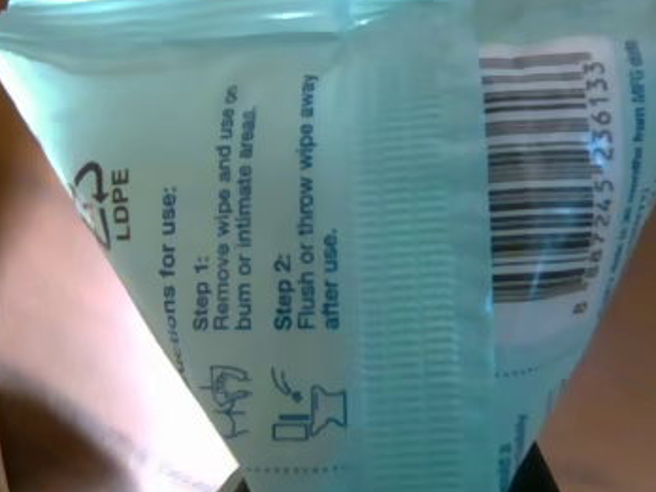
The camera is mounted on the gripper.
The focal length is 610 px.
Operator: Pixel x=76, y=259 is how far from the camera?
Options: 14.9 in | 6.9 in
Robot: 6.9 in
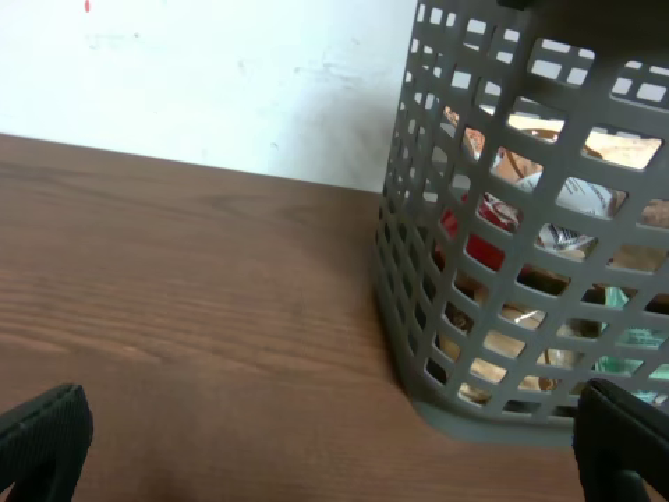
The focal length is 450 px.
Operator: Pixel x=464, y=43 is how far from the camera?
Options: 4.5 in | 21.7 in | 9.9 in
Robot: 9.9 in
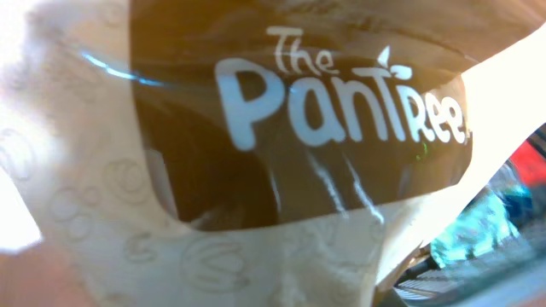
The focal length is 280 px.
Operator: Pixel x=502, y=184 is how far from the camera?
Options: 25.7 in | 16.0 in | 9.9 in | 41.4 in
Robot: 16.0 in
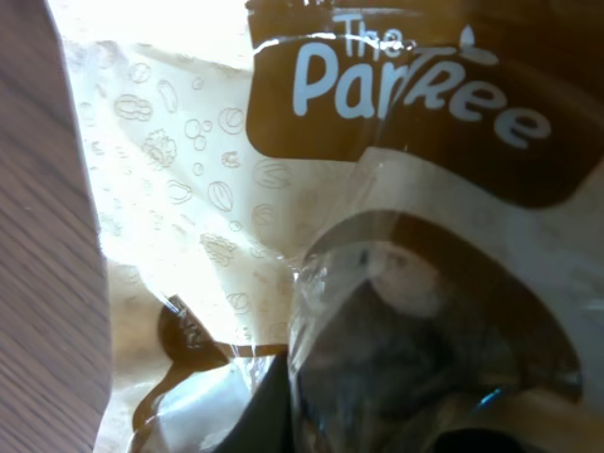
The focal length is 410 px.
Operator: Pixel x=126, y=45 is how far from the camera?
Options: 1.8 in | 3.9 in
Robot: 3.9 in
